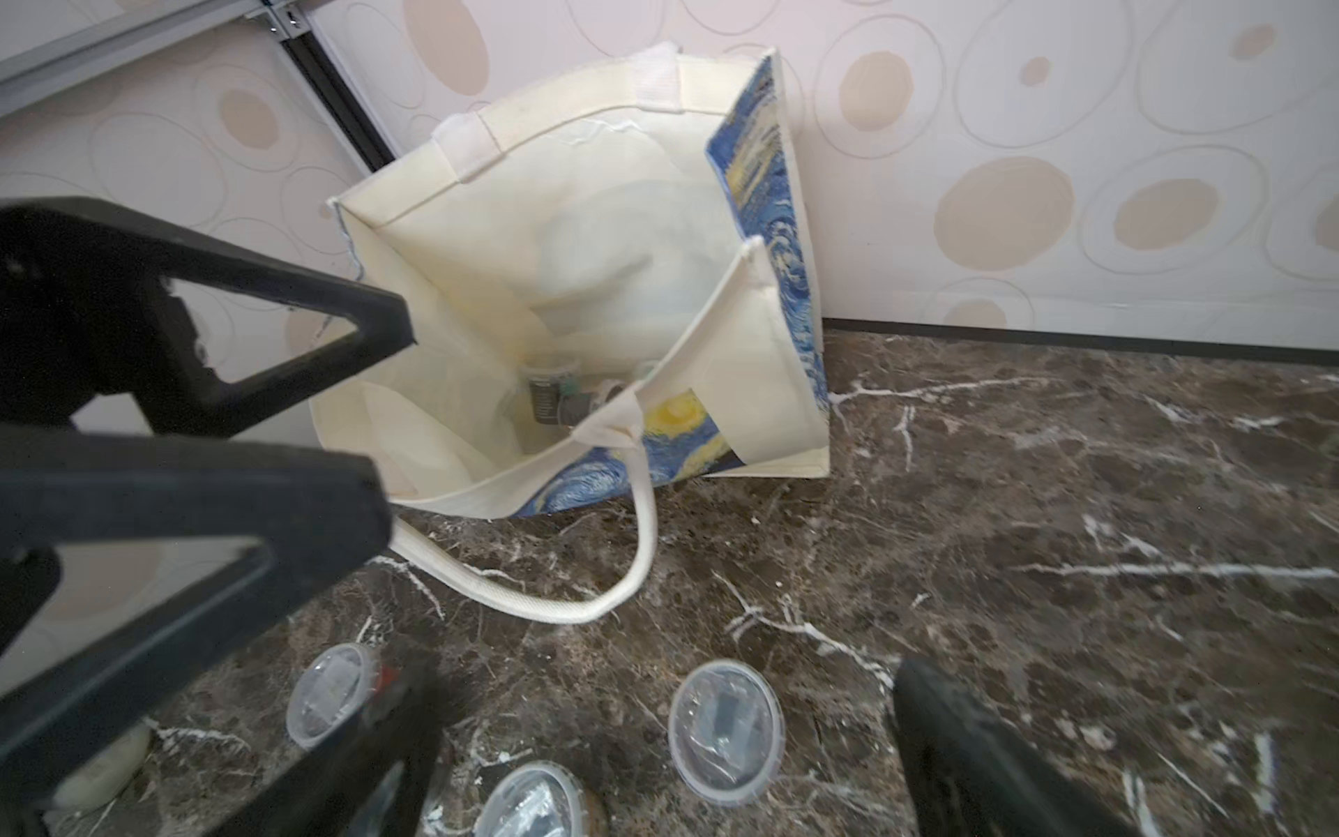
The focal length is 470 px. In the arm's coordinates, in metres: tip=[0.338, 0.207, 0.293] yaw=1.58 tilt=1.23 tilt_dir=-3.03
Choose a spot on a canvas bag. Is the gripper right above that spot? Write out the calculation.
Canvas bag: at (580, 240)
Where the gripper would land: (794, 820)
Gap right in the image ≈ -0.107 m
Gap up in the image ≈ 0.368 m
Image right, in the arm's axes = (cos(yaw), sin(yaw)) = (cos(1.58), sin(1.58)) = (-0.009, 1.000)
Image up, in the arm's axes = (-sin(yaw), cos(yaw)) = (-1.000, -0.009)
Move = gap right × image right + gap up × image up = -0.107 × (-0.009, 1.000) + 0.368 × (-1.000, -0.009) = (-0.367, -0.110) m
New position = tip + move = (0.338, 0.207) + (-0.367, -0.110) = (-0.029, 0.097) m
Distance to move = √((-0.367)² + (-0.110)²) = 0.383 m
Lined up (within 0.02 m)? 0.383 ≥ 0.02, so no
